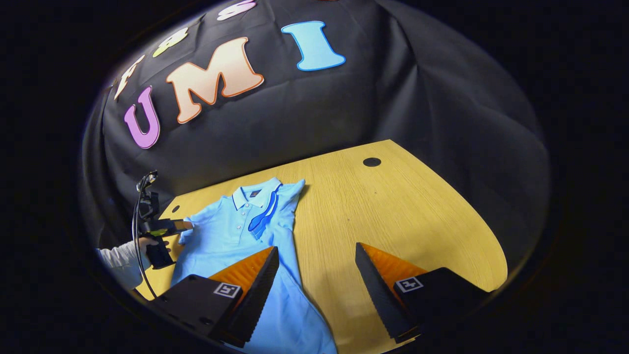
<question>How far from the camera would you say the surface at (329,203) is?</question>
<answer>0.340 metres.</answer>
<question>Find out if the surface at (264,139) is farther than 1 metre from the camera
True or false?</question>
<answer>False.</answer>
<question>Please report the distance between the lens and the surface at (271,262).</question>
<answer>0.110 metres.</answer>
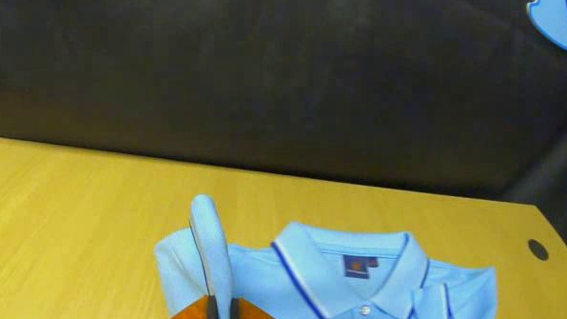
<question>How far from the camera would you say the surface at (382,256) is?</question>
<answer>0.269 metres.</answer>
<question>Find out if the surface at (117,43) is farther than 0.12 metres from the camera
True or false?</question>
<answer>True.</answer>
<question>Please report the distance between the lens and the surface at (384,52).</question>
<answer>0.296 metres.</answer>
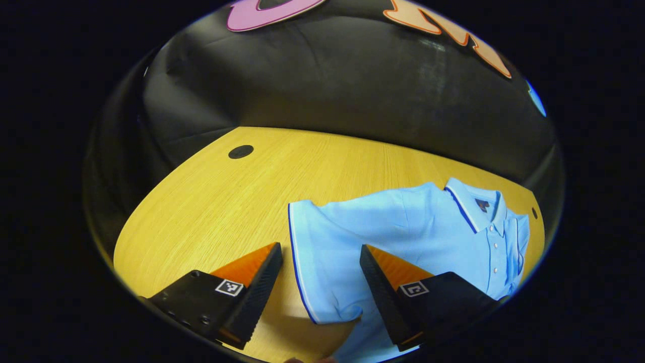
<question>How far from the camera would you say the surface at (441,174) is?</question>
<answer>0.223 metres.</answer>
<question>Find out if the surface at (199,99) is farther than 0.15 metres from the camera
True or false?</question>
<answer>True.</answer>
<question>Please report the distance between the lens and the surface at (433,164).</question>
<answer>0.247 metres.</answer>
